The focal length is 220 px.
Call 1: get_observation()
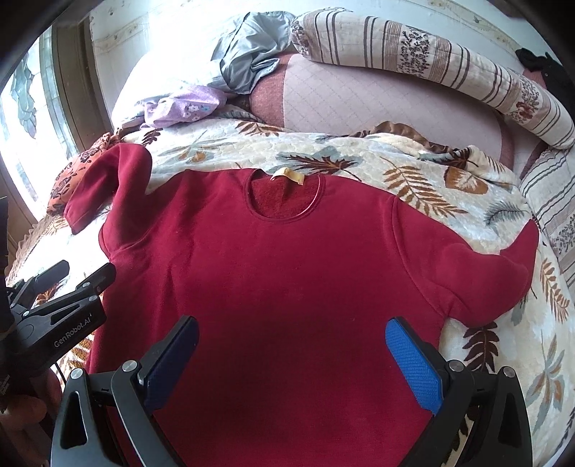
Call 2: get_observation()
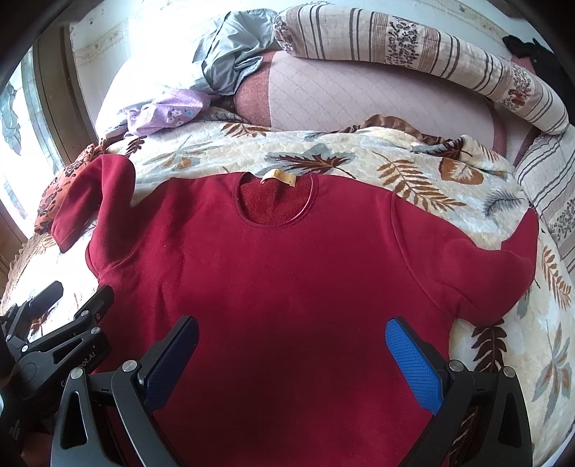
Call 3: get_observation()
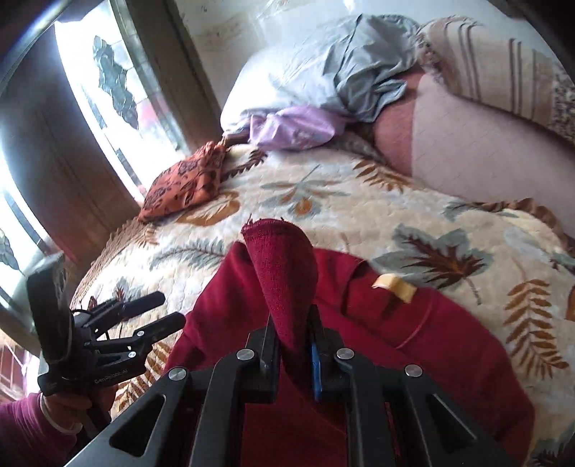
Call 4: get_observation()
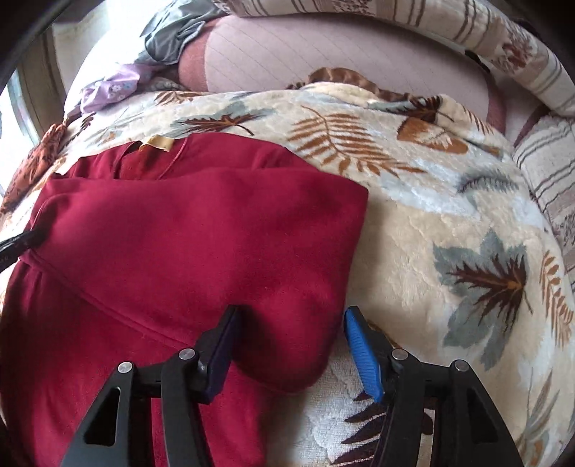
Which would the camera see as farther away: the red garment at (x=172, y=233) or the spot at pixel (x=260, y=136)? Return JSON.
{"value": "spot at pixel (x=260, y=136)"}

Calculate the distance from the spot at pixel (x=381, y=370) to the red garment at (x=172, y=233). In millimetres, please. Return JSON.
{"value_mm": 139}

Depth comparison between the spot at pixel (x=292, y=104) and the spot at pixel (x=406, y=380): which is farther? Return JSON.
{"value": "spot at pixel (x=292, y=104)"}

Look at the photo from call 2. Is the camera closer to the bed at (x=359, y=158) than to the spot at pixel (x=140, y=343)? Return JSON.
{"value": false}

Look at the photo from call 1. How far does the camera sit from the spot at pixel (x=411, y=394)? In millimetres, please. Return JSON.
{"value_mm": 137}

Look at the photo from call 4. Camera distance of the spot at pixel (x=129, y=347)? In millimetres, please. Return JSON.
{"value_mm": 105}

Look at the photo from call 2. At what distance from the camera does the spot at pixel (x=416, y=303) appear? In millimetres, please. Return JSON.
{"value_mm": 183}

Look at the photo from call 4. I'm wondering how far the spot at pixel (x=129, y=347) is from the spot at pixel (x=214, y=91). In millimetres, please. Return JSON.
{"value_mm": 483}

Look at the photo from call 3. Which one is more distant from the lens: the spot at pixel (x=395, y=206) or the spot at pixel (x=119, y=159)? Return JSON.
{"value": "spot at pixel (x=119, y=159)"}

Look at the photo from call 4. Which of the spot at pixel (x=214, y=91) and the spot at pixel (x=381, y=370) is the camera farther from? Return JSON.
{"value": "spot at pixel (x=214, y=91)"}

